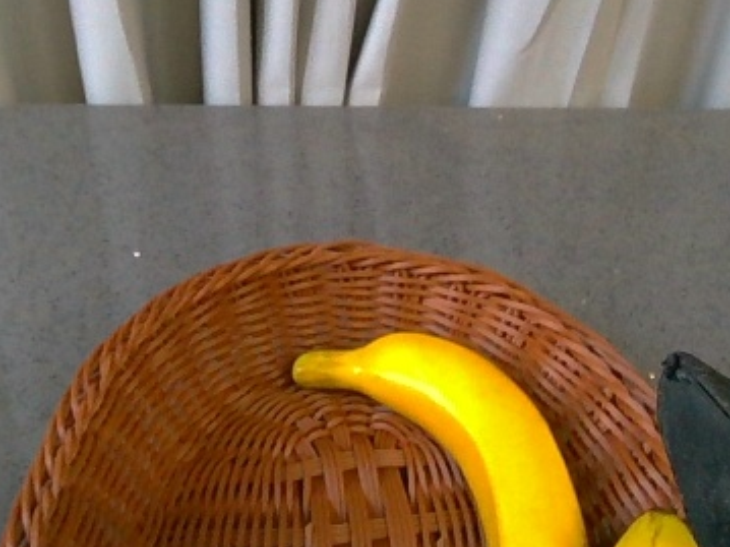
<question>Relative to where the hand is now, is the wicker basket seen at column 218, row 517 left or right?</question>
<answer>Left</answer>
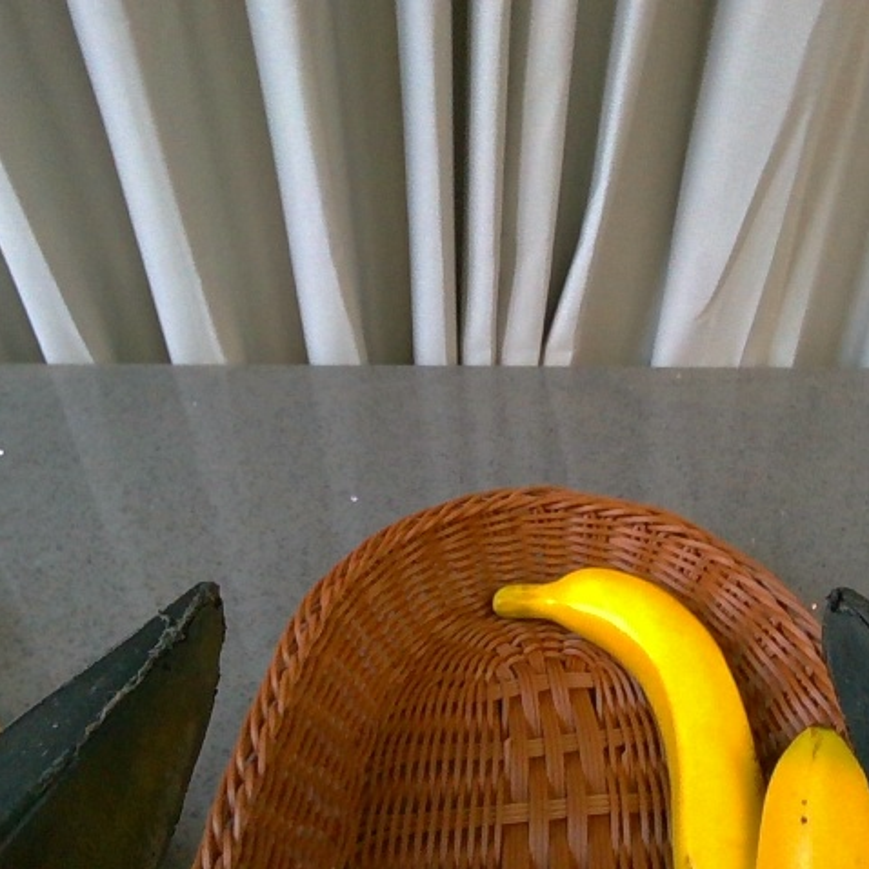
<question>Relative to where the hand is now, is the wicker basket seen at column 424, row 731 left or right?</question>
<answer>Left</answer>
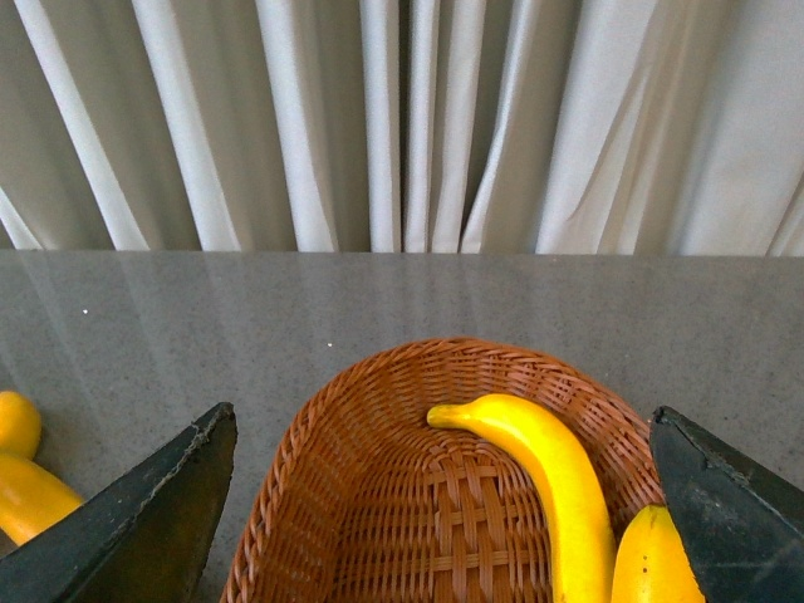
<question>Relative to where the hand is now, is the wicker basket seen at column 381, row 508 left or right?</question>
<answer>Left</answer>
